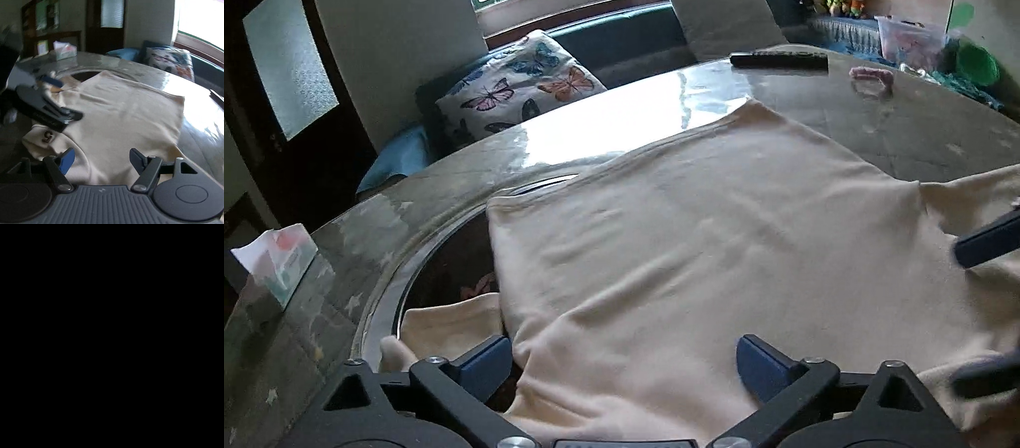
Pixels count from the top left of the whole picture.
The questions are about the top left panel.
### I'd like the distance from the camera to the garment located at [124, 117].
Around 0.254 metres

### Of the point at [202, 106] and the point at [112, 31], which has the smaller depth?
The point at [202, 106]

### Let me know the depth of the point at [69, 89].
Around 0.322 metres

